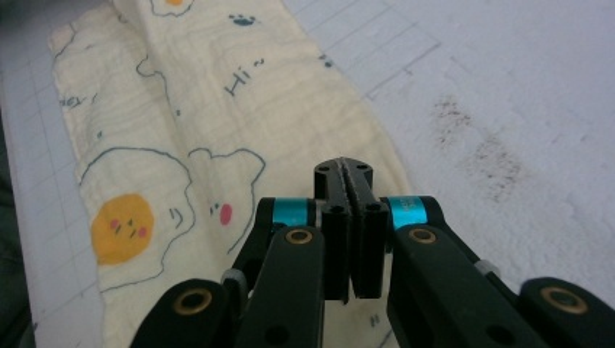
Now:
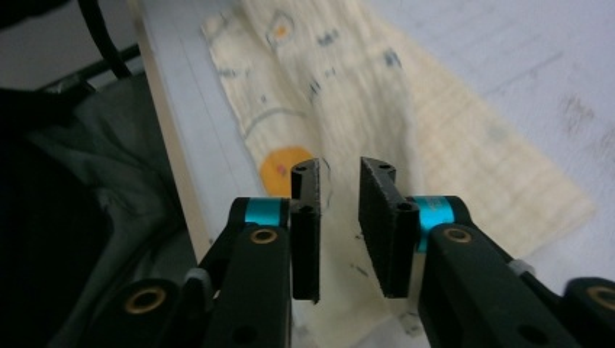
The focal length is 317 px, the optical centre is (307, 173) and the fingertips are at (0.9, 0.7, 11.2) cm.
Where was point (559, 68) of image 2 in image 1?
[435, 63]
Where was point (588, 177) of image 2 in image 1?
[459, 203]
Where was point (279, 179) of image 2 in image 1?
[112, 237]
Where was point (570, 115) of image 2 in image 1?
[444, 123]
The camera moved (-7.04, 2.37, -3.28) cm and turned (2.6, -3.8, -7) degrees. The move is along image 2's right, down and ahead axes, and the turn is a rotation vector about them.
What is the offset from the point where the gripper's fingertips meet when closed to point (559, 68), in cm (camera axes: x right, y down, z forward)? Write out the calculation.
In image 1: (435, 63)
Lens distortion: small
Without the rotation = (435, 63) rotated by (-2.6, 3.8, 7) degrees = (470, 94)
Shift in x = 470 - 559 = -89 px
Pixels from centre = 470 - 307 = 163 px
Depth = (focal length * move right - pixels from centre * move ahead) / shift = (317 * (-7.04) - 163 * (-3.28)) / (-89) = (-2231.68 - (-534.64)) / (-89) = -1697.04 / (-89) = 19.1 cm
Right of the camera ~ 15.4 cm
Down from the camera ~ -6.4 cm
Offset = (right, down, depth) - fingertips = (15.4, -6.4, 19.1) - (0.9, 0.7, 11.2) = (14.5, -7.1, 7.9) cm
Between the fingers? no
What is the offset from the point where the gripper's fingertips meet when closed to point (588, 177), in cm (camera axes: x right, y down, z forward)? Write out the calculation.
In image 1: (459, 203)
Lens distortion: small
Without the rotation = (459, 203) rotated by (-2.6, 3.8, 7) degrees = (481, 239)
Shift in x = 481 - 588 = -107 px
Pixels from centre = 481 - 307 = 174 px
Depth = (focal length * move right - pixels from centre * move ahead) / shift = (317 * (-7.04) - 174 * (-3.28)) / (-107) = (-2231.68 - (-570.72)) / (-107) = -1660.96 / (-107) = 15.5 cm
Right of the camera ~ 13.9 cm
Down from the camera ~ 0.2 cm
Offset = (right, down, depth) - fingertips = (13.9, 0.2, 15.5) - (0.9, 0.7, 11.2) = (13.0, -0.5, 4.3) cm
Between the fingers? no
